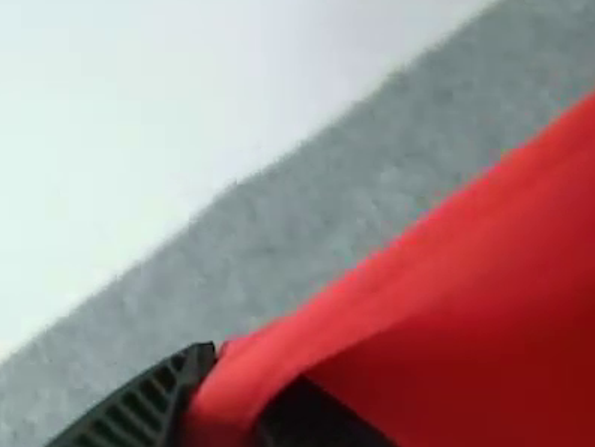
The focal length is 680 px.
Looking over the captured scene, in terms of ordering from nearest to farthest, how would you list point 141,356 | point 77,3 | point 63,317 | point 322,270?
point 77,3, point 322,270, point 141,356, point 63,317

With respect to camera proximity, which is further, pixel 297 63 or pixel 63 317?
pixel 63 317

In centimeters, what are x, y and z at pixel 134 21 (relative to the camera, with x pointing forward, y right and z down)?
(30.9, -7.5, -9.2)

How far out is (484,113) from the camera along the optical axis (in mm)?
323

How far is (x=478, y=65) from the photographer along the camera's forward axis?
33.6 cm

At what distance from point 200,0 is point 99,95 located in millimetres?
68

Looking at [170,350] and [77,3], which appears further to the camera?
[170,350]

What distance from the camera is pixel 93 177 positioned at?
0.363 metres

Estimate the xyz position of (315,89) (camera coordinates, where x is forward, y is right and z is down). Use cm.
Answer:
(36.5, 0.9, -7.2)

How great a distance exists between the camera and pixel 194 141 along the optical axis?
1.201 feet

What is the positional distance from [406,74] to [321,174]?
6.8 centimetres

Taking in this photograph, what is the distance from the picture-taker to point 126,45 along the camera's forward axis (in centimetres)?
31.6

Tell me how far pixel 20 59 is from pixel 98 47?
0.035 m

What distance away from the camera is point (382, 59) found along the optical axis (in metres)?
0.362

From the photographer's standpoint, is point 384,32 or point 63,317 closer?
point 384,32

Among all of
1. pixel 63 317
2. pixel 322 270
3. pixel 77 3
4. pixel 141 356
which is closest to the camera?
pixel 77 3

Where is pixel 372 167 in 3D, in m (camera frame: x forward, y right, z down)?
(0.342, 0.037, -0.028)

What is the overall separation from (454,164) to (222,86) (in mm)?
123

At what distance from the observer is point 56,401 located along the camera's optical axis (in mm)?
391

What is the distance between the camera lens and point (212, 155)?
1.228ft

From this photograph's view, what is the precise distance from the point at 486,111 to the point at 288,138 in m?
0.107

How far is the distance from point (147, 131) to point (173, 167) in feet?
0.095

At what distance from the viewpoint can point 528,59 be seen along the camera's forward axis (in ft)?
1.060
